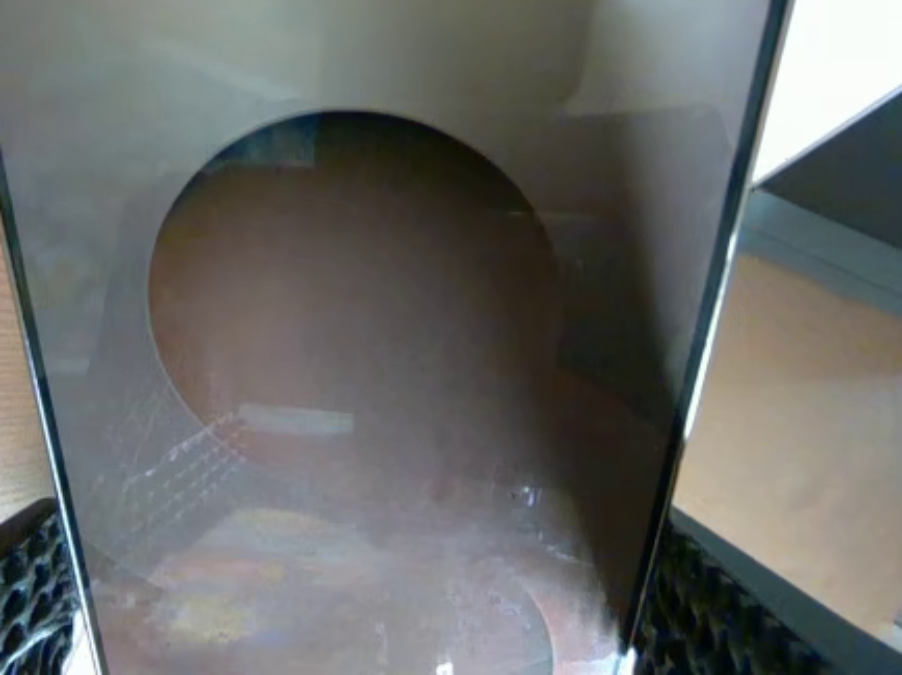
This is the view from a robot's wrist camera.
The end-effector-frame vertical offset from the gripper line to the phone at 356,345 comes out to 0.033 metres up.
